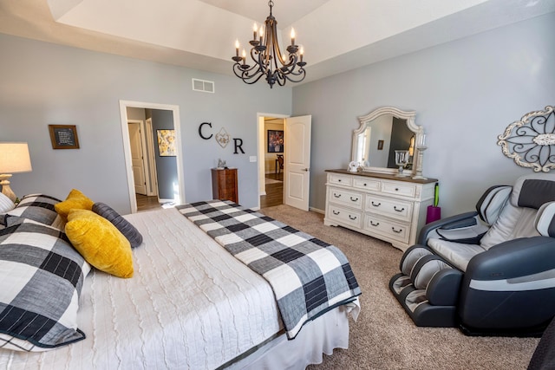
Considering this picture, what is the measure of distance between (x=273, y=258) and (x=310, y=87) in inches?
153

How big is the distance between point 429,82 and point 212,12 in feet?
9.39

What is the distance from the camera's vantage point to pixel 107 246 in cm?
118

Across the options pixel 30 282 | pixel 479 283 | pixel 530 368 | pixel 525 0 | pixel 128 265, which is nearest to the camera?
pixel 530 368

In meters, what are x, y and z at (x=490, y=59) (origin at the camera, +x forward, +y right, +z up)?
(2.40, 2.27, 1.34)

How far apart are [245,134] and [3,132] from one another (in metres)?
3.10

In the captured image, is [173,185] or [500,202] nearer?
[500,202]

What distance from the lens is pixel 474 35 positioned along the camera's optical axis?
8.10 feet

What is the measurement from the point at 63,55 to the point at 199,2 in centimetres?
180

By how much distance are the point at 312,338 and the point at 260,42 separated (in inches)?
83.2

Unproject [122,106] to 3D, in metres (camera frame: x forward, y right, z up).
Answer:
(3.17, -2.18, 1.11)

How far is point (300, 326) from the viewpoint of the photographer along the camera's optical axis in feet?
3.82

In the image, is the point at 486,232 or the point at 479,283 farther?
the point at 486,232

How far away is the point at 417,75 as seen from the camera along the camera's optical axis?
2957 mm

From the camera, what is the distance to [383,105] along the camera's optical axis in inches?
131

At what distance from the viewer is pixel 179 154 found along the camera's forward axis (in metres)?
3.71

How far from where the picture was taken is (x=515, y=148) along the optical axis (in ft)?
7.64

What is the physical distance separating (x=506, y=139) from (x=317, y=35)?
2.53m

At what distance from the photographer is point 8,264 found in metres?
0.83

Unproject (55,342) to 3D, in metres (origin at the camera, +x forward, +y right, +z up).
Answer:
(0.79, -0.77, -0.55)

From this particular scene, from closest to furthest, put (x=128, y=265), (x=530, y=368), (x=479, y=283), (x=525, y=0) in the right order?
(x=530, y=368), (x=128, y=265), (x=479, y=283), (x=525, y=0)

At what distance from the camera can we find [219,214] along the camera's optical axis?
2230 mm

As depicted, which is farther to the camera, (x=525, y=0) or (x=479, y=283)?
(x=525, y=0)
